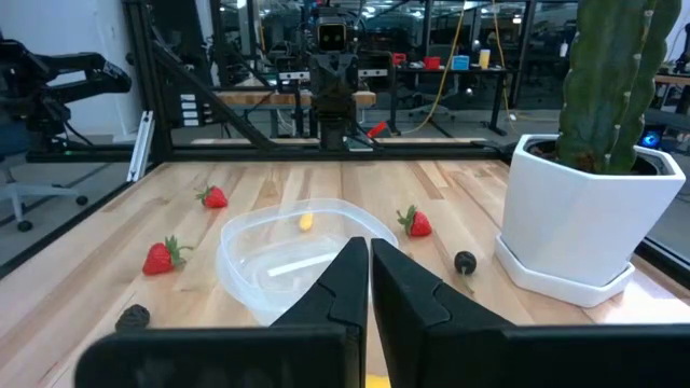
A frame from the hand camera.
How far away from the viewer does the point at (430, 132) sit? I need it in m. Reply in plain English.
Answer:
The depth of the point at (430, 132) is 3.641 meters.
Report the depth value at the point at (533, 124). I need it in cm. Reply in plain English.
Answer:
Measured from the camera, the point at (533, 124) is 398.2 centimeters away.
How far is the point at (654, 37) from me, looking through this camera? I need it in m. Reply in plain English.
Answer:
Measured from the camera, the point at (654, 37) is 0.269 meters away.
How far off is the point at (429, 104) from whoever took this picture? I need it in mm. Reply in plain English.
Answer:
Along the camera's viewing axis, the point at (429, 104) is 4282 millimeters out.
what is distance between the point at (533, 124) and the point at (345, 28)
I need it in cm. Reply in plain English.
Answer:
Taking depth into account, the point at (533, 124) and the point at (345, 28) are 408.6 centimeters apart.
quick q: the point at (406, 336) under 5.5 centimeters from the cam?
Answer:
no
